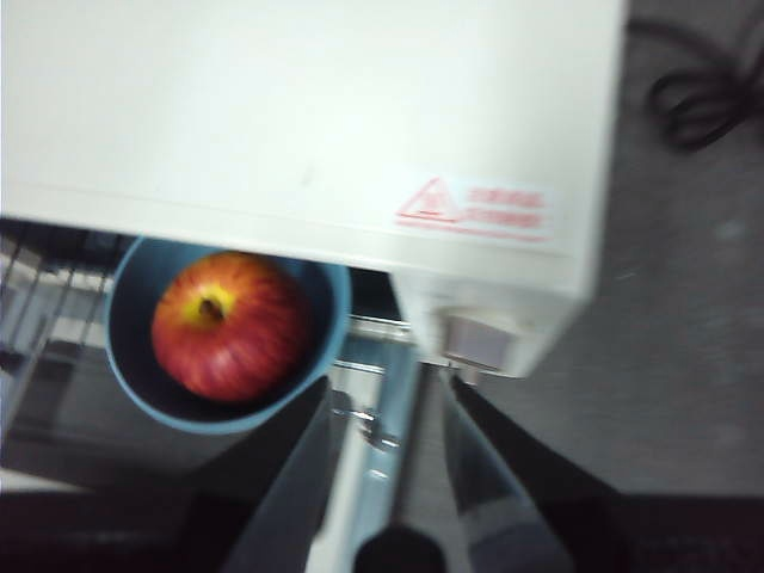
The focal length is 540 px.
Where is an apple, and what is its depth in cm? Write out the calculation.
Pixel: (232, 316)
Edge pixels: (186, 387), (277, 268)
Apparent size = √((277 − 186)² + (387 − 268)²) = 150 px
Real size ≈ 6.8 cm
Depth = focal length × real size ÷ apparent size = 540 × 6.8 ÷ 150 = 24.5 cm
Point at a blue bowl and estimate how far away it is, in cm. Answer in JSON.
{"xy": [149, 265], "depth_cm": 27.4}
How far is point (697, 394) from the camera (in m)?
0.350
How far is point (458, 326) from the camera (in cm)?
21.7
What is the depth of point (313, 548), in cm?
31.2
